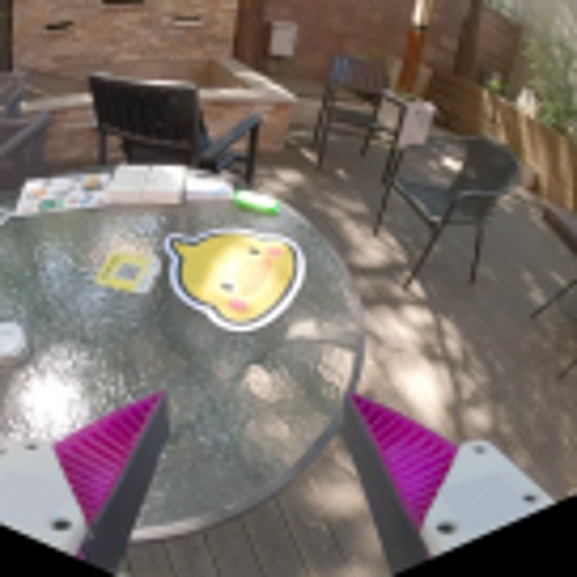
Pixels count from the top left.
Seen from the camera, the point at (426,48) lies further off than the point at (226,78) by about 1.19 m.
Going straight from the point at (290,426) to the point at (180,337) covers 0.19 m.
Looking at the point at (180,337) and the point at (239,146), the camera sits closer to the point at (180,337).
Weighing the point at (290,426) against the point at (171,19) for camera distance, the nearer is the point at (290,426).
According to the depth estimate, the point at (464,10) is 4.02 m from the camera.
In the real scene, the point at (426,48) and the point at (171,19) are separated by 3.66 m, point to point.
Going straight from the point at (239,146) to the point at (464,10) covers 4.72 m.
